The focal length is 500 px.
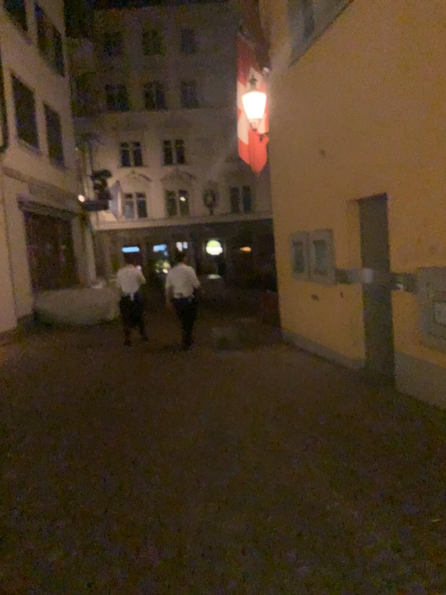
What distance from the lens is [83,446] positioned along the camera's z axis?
3.93 metres

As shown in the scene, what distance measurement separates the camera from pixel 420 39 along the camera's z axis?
4207 mm

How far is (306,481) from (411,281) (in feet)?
7.15

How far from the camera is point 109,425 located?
4344mm

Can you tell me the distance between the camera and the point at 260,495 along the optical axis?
3.09 meters

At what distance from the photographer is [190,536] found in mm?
2648

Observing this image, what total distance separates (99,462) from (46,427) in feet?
3.00

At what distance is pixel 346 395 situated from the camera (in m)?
4.98

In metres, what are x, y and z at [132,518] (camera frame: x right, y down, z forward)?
(-0.51, 1.30, 2.86)

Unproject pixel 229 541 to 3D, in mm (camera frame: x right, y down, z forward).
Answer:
(42, 1302, 2600)

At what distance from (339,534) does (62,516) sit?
62.0 inches

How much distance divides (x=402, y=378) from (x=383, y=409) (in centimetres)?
51

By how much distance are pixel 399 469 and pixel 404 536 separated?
0.77 meters

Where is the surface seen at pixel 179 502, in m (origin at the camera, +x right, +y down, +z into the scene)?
(-0.26, 1.29, 3.06)

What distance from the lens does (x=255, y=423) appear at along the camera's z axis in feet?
14.4

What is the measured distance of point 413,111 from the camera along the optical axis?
4.36 m

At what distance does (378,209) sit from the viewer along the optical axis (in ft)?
15.7
